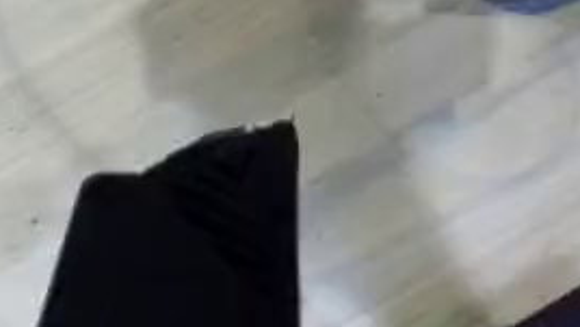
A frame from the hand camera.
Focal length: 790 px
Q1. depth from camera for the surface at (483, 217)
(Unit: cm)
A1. Approximately 48.4 centimeters.

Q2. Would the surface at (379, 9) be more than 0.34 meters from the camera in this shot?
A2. Yes.

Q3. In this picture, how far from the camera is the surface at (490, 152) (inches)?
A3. Approximately 18.6 inches.

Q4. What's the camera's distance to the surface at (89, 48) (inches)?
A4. Approximately 17.0 inches.

